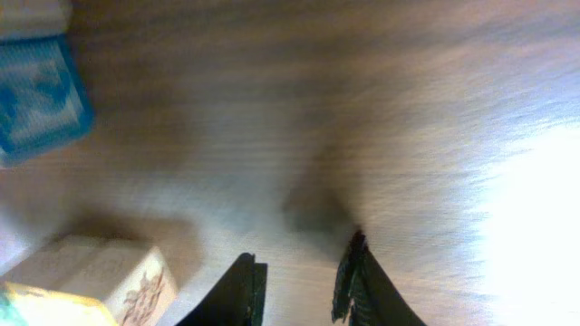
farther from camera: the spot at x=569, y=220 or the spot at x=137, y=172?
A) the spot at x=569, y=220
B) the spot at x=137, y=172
B) the spot at x=137, y=172
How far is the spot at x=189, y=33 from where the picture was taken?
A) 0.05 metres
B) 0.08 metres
B) 0.08 metres
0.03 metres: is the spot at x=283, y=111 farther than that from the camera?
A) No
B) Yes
B) Yes
